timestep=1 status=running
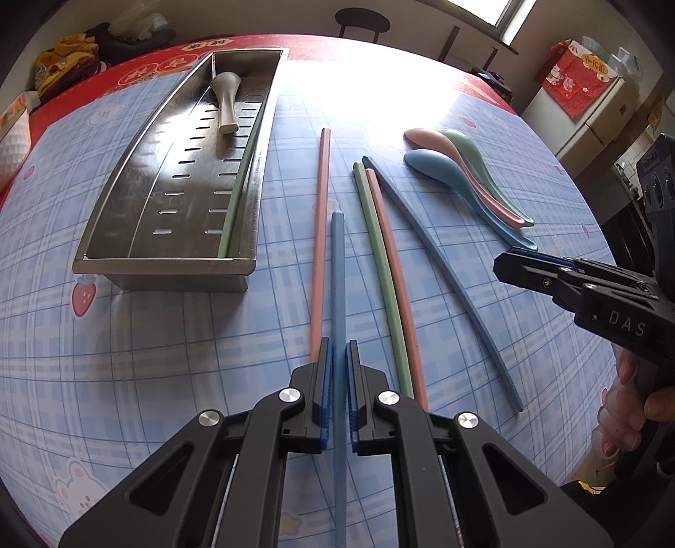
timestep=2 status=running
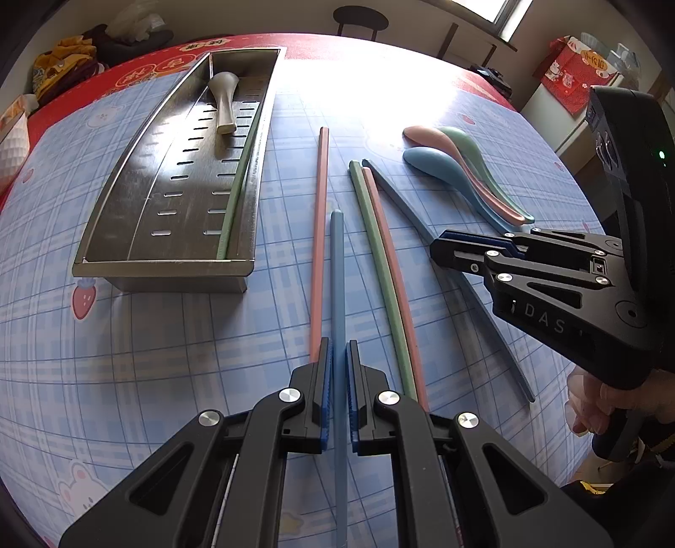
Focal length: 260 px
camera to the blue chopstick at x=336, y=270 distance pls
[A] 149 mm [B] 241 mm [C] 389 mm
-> A
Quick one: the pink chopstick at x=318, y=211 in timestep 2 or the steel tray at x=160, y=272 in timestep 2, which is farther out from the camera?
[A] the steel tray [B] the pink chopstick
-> B
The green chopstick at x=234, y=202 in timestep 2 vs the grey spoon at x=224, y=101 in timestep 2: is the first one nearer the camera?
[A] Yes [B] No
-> A
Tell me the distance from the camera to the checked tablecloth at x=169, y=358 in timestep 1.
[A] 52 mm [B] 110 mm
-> B
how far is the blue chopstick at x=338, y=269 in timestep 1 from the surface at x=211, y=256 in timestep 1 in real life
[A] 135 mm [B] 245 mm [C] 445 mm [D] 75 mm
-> D
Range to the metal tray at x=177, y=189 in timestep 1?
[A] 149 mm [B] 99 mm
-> A
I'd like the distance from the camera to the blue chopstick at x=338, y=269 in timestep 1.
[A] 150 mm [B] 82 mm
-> A
